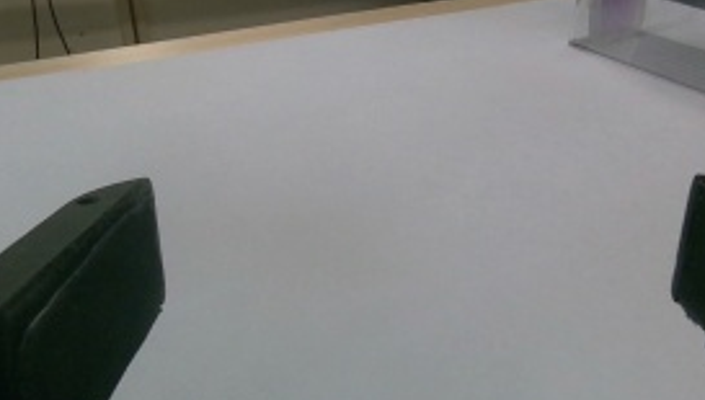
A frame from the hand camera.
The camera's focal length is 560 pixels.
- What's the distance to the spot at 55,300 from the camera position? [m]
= 0.068
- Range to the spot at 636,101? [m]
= 0.379
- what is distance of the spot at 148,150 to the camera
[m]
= 0.304
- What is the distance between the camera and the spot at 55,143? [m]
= 0.307
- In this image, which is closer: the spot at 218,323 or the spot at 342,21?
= spot at 218,323
